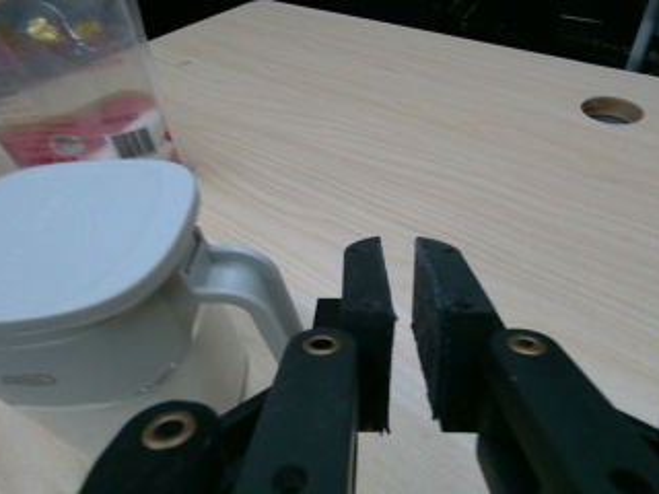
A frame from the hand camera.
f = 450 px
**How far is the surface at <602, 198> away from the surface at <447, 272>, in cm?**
about 26.2 centimetres

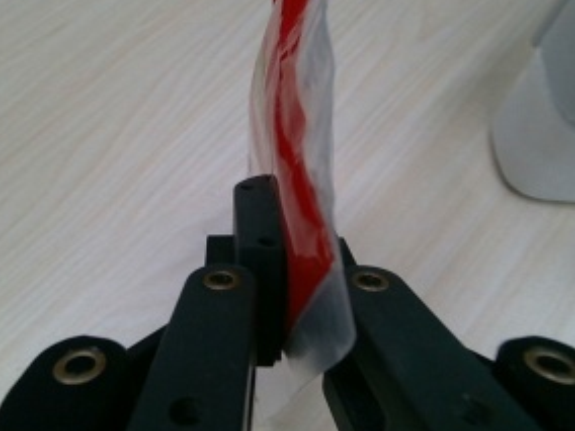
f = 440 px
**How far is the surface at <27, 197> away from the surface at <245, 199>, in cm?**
about 23.4 centimetres

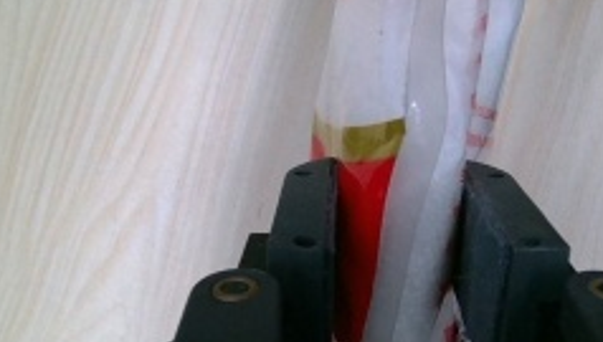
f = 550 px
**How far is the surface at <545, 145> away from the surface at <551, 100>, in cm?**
about 2.4 centimetres

